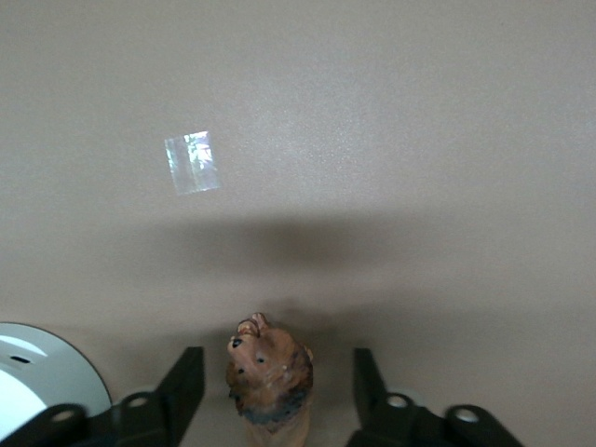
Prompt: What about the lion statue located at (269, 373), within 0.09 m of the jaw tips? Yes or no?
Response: Yes.

